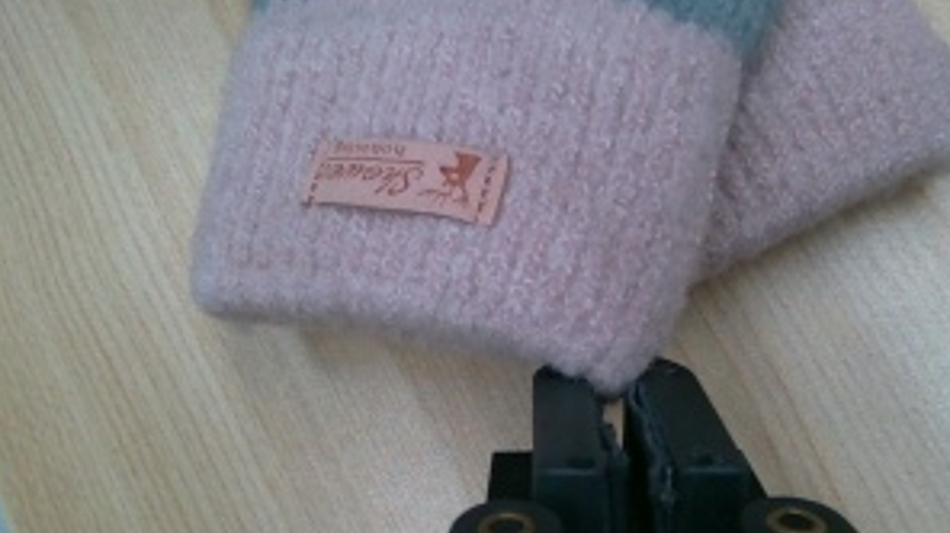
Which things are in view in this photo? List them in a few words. Knitted item with a sewn-on label, black gripper jaws, wood-grain surface.
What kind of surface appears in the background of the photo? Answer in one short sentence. It is a light surface with a wood-grain look.
Width across the small pink label at (405, 178), please. [inches] Leave out the unit. 0.4
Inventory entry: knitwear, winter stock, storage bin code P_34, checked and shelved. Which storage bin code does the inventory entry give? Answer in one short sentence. The storage bin code is P_34.
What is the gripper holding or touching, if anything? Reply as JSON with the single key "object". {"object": "pink knitted fabric item"}
Work out how long the small pink label at (405, 178) is. [inches] Leave out the unit. 1.2
